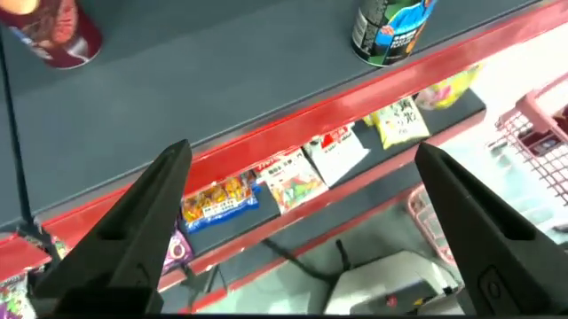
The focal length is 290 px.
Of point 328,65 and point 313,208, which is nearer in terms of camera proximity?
point 328,65

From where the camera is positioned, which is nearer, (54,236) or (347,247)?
(54,236)

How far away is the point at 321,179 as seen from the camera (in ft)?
2.239

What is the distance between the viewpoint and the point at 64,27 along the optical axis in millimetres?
269

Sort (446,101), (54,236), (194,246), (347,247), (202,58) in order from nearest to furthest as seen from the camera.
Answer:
(54,236) → (202,58) → (194,246) → (446,101) → (347,247)

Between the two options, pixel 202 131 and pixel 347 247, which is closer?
pixel 202 131

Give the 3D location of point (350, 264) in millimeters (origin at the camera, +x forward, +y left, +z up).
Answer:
(1078, -255, -366)

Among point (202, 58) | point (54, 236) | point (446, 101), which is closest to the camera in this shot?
point (54, 236)

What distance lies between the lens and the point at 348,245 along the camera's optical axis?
110.5cm

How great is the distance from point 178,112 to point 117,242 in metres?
0.221

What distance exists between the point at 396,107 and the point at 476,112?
229 millimetres

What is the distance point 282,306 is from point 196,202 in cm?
62.2

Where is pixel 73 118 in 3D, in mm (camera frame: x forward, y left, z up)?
(280, 203, 47)

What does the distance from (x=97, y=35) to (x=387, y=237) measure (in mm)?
1094

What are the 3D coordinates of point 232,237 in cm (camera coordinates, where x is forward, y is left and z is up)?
(63.2, 10.8, -15.4)

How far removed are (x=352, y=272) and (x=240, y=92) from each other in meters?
0.870

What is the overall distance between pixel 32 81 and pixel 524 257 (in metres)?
0.408

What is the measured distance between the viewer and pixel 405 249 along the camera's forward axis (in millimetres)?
1100

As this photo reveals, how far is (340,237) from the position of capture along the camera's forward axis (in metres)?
1.112

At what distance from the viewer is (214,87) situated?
291 mm

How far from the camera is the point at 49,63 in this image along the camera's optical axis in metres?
0.299

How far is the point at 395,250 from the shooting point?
1.105 m

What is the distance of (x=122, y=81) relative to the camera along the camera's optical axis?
29.7 cm
